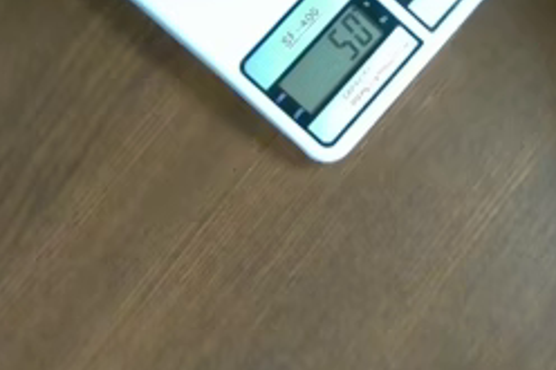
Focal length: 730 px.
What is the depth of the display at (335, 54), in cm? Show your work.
Real span: about 5.2 cm
Edges: (294, 100), (370, 18)
Span in pixels = sqrt((370 - 294)^2 + (100 - 18)^2) = 112 px
Distance from the camera = focal length * real span / span in pixels = 730 * 5.2 / 112 = 33.9 cm
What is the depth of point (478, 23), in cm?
35.6
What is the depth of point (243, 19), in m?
0.328
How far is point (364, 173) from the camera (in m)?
0.343
